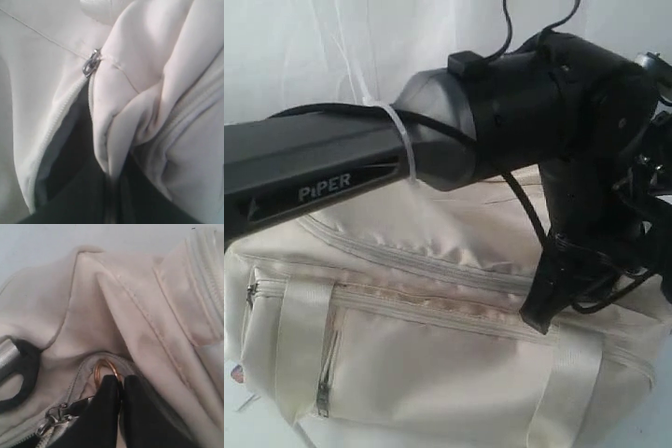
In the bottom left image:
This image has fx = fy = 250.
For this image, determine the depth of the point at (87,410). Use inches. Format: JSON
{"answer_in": 3.4}
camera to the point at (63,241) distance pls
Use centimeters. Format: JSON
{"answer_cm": 25.6}
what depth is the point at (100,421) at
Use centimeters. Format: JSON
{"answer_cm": 7.9}
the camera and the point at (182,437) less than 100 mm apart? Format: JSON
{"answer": true}
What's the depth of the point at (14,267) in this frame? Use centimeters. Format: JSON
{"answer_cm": 27.9}
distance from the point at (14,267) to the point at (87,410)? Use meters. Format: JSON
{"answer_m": 0.238}
